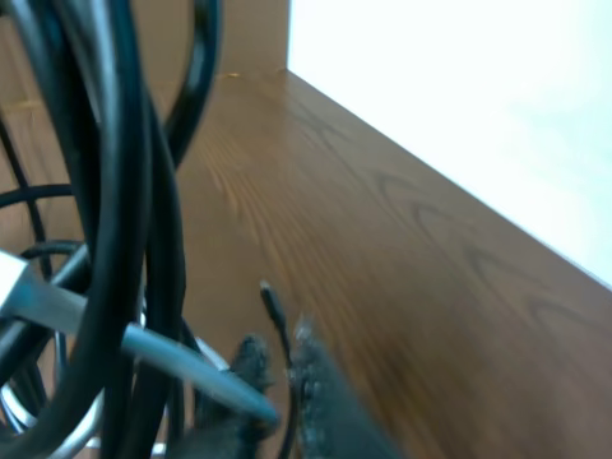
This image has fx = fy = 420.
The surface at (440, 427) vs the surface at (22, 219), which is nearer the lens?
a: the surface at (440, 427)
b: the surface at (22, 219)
a
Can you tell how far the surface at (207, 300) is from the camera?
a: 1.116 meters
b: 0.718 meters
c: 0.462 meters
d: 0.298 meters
c
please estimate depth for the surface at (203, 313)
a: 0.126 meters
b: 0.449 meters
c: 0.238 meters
b
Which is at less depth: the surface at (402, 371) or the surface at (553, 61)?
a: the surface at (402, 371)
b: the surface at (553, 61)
a
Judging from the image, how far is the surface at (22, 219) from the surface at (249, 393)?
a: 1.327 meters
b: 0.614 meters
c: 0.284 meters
b
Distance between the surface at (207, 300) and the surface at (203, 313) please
0.018 meters.
